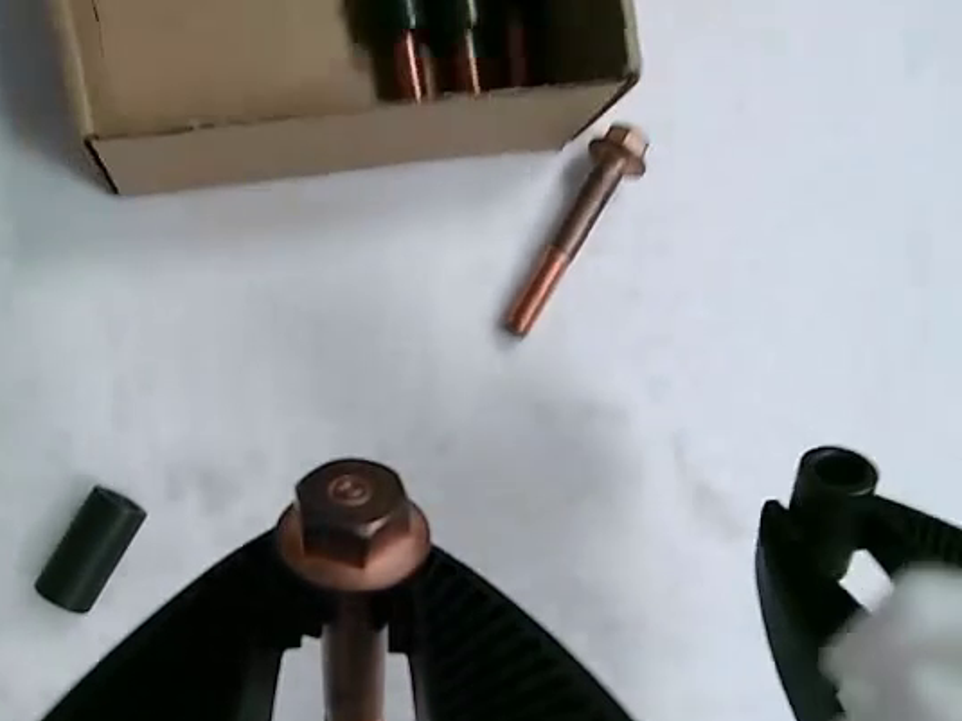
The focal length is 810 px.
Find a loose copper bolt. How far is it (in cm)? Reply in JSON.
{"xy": [576, 232], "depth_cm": 26.5}
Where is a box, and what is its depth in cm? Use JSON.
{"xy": [353, 126], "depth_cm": 22.1}
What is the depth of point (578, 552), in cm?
27.5
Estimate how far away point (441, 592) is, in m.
0.12
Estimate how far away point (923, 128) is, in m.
0.29
